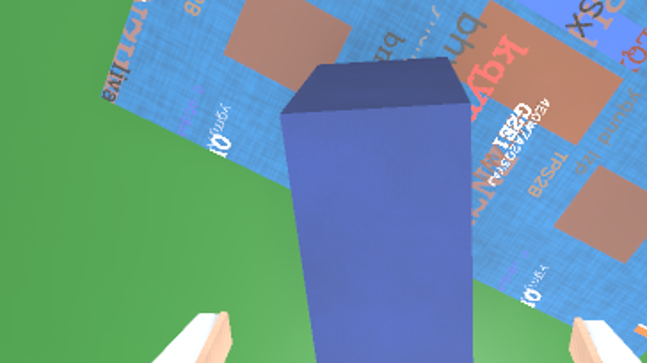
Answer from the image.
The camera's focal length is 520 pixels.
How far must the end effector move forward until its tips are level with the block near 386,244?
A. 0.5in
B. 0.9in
B
